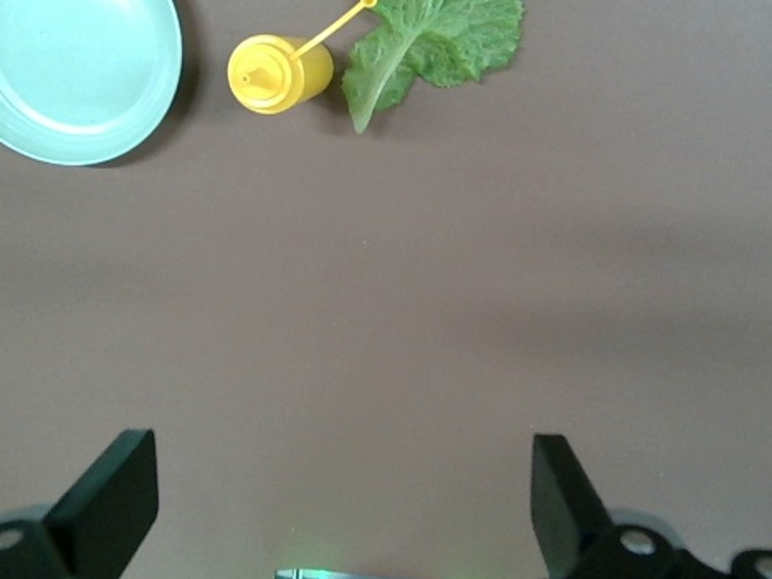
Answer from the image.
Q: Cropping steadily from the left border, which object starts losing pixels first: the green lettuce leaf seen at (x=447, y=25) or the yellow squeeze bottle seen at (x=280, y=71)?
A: the yellow squeeze bottle
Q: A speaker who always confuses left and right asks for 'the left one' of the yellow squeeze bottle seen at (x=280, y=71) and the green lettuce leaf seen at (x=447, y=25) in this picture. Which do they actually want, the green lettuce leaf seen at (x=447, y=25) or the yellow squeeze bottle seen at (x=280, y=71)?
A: the green lettuce leaf
